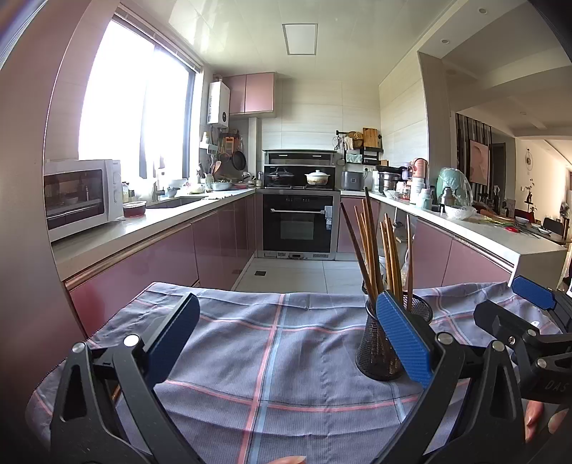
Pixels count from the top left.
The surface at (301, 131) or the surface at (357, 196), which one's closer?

The surface at (357, 196) is in front.

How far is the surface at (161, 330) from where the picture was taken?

The depth is 0.07 m.

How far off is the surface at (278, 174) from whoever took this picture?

I'd estimate 2.40 m.

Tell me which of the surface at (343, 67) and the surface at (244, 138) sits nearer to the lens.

The surface at (343, 67) sits closer.

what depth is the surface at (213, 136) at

It's 2.28 m away.

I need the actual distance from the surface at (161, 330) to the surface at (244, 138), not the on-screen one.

approx 2.92 m

